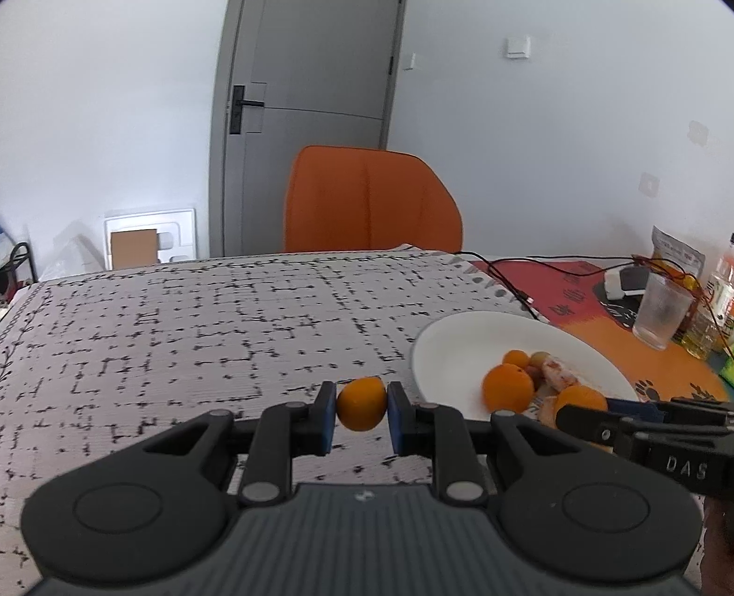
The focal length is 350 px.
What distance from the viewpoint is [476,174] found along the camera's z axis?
3.812 ft

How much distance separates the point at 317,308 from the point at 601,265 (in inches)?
30.18

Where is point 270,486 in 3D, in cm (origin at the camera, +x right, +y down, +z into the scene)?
(-1.9, 3.7, 5.9)

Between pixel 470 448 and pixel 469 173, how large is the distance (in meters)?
1.272

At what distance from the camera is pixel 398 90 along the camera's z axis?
5.029 feet

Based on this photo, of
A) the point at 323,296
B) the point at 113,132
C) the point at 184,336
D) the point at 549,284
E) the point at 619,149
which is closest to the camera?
the point at 184,336

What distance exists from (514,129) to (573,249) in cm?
44.3

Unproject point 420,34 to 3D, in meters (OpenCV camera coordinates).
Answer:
(0.256, -1.257, 1.291)

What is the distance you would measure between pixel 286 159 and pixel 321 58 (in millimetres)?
538

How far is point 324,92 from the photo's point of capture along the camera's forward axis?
1.443 meters

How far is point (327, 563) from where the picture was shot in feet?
0.133

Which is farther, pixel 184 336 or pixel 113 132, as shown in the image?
pixel 113 132

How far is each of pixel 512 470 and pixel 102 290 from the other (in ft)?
1.464

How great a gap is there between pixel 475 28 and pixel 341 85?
713 millimetres

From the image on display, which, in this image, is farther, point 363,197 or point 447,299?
point 363,197

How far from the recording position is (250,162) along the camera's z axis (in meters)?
1.457

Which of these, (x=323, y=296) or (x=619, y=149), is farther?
(x=619, y=149)

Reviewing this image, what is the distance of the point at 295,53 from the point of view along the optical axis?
1.290 meters

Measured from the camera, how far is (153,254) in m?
1.381

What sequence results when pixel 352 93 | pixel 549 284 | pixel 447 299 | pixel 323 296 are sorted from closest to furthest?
pixel 323 296 < pixel 447 299 < pixel 549 284 < pixel 352 93

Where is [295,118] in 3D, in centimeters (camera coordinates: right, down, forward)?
(-32.9, -84.2, 145.1)

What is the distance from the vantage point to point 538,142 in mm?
885

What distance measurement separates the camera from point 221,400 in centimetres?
22.6
